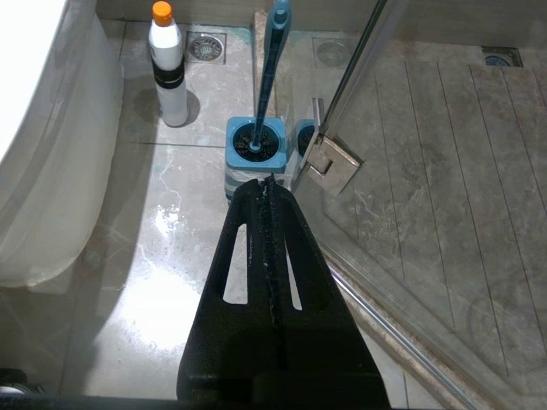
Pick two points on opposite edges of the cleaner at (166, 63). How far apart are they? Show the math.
True size ≈ 5.7 cm
Endpoints: (152, 65), (183, 61)
Size in the image = √((183 - 152)² + (65 - 61)²) = 31 px
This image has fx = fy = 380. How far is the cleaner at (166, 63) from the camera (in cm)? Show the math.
Depth = focal length · true size / size in the image = 380 · 5.7 / 31 = 69.9 cm
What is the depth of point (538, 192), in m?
0.40
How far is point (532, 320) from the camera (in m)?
0.47
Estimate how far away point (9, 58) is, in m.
0.39
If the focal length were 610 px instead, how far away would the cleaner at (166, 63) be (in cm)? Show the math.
Depth = focal length · true size / size in the image = 610 · 5.7 / 31 = 112.2 cm
